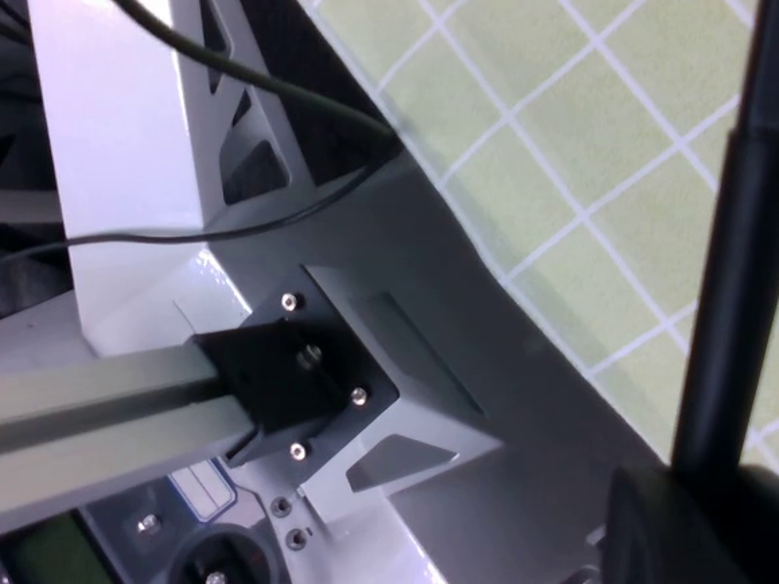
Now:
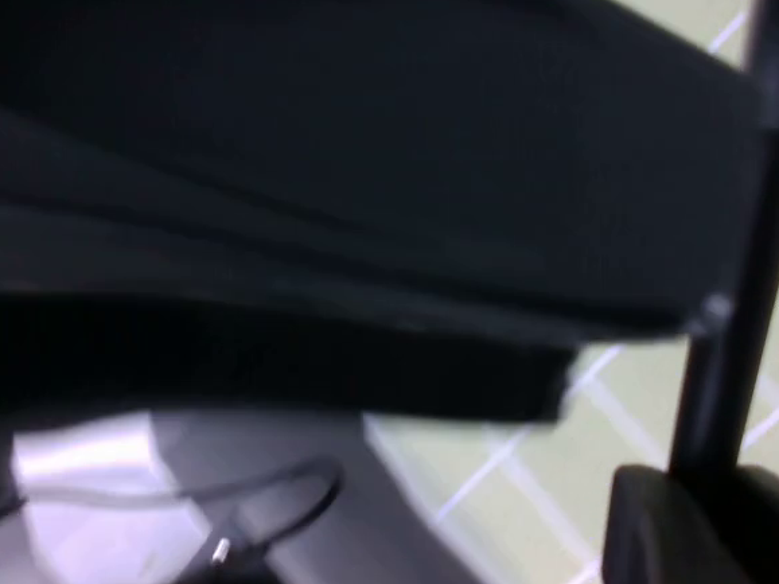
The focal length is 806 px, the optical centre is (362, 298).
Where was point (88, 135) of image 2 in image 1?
moved
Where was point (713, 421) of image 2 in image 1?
moved
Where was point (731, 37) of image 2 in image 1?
out of view
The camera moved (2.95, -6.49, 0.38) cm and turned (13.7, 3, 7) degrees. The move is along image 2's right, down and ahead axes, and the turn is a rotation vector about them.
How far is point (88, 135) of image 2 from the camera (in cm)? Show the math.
Match in image 1: it moved, so can't triangulate
Depth by eye ≈ 5.9 cm
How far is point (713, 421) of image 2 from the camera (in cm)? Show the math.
Match in image 1: it moved, so can't triangulate
Depth by eye ≈ 10.0 cm
